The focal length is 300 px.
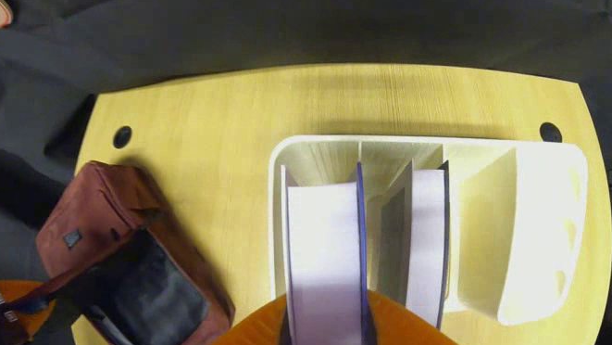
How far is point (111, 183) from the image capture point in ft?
1.244

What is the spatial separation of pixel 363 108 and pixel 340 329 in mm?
422

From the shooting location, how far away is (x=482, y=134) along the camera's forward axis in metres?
0.438

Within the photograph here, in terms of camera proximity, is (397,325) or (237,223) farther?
(237,223)

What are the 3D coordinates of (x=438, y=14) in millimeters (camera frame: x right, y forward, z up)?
(145, 265, 199)

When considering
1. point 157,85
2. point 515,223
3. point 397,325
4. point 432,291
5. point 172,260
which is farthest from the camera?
point 157,85

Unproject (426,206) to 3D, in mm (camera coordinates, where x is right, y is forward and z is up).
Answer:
(91, 212, -29)

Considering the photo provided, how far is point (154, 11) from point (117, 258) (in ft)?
1.315

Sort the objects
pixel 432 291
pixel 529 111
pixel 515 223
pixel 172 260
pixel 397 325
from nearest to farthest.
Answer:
pixel 397 325, pixel 432 291, pixel 515 223, pixel 172 260, pixel 529 111

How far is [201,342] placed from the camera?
0.373m

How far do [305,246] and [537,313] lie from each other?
1.045ft

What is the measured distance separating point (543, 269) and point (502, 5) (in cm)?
32.7

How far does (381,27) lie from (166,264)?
0.501m

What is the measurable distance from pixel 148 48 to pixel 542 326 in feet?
2.664

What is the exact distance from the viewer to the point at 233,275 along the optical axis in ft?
1.446

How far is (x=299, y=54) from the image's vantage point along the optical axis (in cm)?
41.3

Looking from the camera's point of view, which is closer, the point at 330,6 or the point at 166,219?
the point at 330,6

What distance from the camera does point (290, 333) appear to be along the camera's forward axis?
0.111 metres

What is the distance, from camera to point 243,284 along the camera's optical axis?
435mm

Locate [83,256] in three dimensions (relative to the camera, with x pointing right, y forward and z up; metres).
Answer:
(-0.352, 0.358, -0.148)

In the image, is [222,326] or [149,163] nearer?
[222,326]

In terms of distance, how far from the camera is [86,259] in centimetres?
35.6

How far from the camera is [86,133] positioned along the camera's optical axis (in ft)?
1.911
